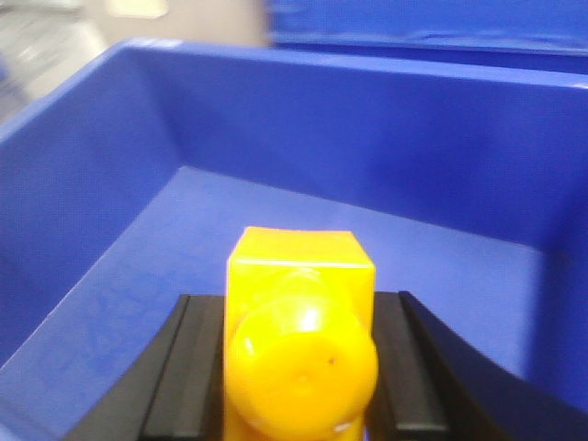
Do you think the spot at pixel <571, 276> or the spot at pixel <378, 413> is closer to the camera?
spot at pixel <378, 413>
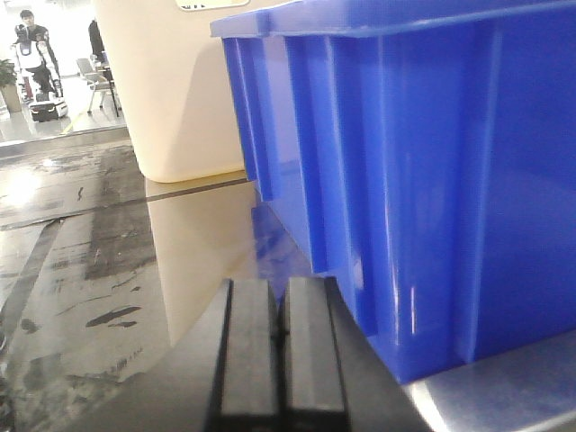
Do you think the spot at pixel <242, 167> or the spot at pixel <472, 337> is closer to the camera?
spot at pixel <472, 337>
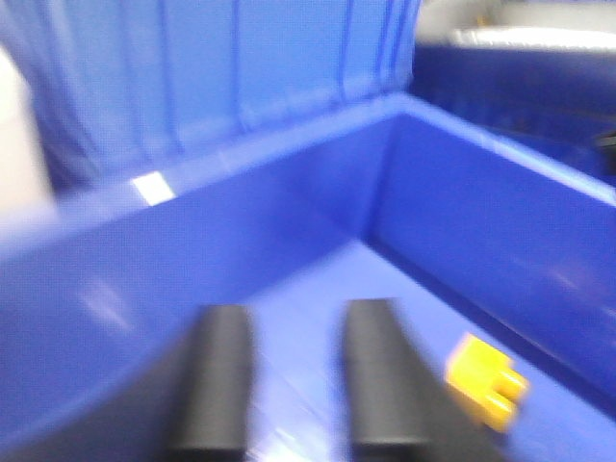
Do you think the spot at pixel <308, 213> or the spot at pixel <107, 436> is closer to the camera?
spot at pixel <107, 436>
